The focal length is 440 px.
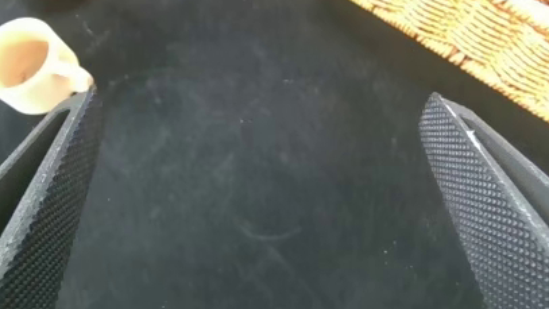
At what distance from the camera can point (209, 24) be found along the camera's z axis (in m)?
0.291

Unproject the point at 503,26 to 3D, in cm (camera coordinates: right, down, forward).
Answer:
(11.0, -6.2, 22.0)

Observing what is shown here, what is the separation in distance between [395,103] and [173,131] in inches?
5.31

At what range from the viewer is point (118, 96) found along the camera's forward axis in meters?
0.281

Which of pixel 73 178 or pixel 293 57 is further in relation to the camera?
pixel 293 57

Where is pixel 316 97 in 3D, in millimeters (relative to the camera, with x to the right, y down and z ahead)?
(25, -34, 268)

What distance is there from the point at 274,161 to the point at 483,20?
0.428 ft

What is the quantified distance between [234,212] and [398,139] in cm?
10.2

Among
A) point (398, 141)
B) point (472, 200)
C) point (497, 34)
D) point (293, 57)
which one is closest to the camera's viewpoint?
point (472, 200)

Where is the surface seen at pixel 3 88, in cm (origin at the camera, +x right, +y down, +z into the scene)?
(-16.8, -4.0, 25.3)

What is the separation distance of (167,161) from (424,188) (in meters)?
0.147

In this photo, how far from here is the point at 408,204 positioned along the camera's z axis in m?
0.246

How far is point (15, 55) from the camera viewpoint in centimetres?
26.6

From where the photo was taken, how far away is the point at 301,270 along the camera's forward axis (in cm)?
24.1

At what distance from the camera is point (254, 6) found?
0.959 feet

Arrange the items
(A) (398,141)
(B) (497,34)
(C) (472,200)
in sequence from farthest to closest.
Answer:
1. (A) (398,141)
2. (B) (497,34)
3. (C) (472,200)

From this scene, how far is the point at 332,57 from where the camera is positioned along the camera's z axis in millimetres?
275

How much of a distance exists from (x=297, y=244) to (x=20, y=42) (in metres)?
0.213

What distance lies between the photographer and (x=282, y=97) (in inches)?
10.64

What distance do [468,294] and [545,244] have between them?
168 millimetres

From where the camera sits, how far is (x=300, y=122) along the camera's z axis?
0.265 metres

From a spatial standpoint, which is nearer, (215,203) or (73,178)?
(73,178)
